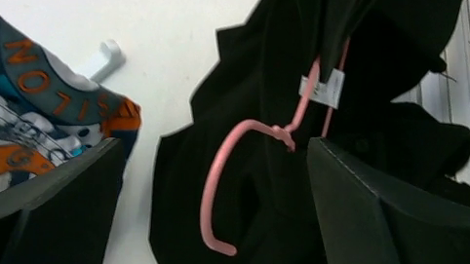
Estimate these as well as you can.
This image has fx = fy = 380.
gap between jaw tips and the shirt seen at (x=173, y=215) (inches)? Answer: My estimate: 11.4 in.
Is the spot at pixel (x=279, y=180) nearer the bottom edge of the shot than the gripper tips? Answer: Yes.
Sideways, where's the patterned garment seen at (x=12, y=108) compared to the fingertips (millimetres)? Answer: About 145 mm left.
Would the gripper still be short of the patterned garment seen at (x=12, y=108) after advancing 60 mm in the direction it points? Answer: Yes.
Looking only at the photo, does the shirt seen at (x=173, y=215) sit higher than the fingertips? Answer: No.
